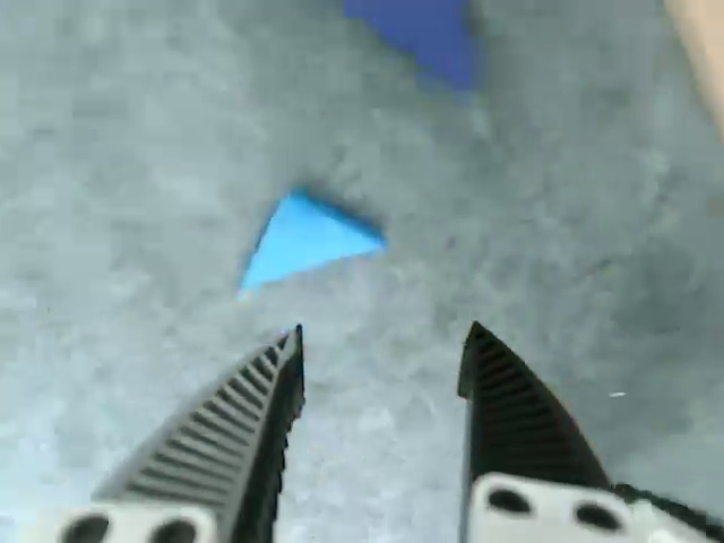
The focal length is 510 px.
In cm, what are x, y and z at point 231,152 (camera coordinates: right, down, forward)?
(-4.0, -3.7, 15.6)

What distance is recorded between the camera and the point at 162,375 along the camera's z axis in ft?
0.60

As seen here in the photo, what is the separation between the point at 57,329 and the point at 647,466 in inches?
9.04

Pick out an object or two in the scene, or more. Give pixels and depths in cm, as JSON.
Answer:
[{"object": "light blue triangle", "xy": [304, 235], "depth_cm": 15.9}]

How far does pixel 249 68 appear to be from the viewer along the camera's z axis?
0.485ft

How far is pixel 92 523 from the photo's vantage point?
7.0 centimetres

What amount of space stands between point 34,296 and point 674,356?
226mm

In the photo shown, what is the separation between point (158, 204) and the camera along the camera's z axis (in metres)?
0.16

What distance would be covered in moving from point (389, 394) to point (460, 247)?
0.06 metres

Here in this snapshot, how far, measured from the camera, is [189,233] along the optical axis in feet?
0.54

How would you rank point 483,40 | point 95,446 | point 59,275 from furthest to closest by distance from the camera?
point 95,446
point 59,275
point 483,40

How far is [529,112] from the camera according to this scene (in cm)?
15.5

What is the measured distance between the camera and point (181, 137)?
0.15m

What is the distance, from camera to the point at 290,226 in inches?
6.20

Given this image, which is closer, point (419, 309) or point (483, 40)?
point (483, 40)

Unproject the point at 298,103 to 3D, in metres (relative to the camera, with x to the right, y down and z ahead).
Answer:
(-0.019, -0.051, 0.151)

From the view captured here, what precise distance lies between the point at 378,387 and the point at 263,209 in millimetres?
77

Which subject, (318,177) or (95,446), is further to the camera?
(95,446)
